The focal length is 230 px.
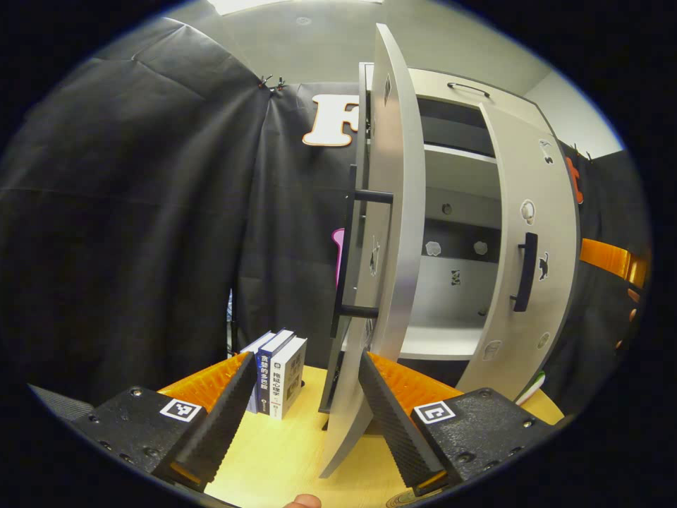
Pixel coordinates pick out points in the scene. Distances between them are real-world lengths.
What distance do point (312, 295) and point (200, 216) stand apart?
472 millimetres

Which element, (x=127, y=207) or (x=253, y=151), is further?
(x=253, y=151)

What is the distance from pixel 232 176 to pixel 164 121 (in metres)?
0.32

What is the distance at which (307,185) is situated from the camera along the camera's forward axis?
753 mm

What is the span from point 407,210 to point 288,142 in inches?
31.68

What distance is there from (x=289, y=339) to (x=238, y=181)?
581mm

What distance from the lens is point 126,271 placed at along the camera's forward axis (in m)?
0.31

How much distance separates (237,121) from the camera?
1.921 feet

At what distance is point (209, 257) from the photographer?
0.57 metres

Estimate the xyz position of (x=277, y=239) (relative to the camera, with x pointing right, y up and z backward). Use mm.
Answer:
(-214, 59, -773)

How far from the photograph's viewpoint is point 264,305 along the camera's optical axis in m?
0.76

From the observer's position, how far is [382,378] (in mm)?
105

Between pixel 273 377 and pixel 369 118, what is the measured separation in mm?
676

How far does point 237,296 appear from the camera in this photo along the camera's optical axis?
727 millimetres

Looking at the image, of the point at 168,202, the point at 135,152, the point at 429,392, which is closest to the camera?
the point at 429,392

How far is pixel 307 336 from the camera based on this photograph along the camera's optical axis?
2.568 ft

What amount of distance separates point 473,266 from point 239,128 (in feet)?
2.98

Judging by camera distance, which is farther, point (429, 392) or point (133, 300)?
point (133, 300)

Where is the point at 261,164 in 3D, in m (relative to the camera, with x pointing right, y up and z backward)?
(-0.271, 0.378, -0.733)

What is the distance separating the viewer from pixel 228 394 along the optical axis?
80mm

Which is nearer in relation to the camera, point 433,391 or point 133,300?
point 433,391

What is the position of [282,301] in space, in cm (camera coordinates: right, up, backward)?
(-20.1, -19.7, -78.5)

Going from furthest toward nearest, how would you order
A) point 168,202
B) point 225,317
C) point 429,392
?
1. point 225,317
2. point 168,202
3. point 429,392
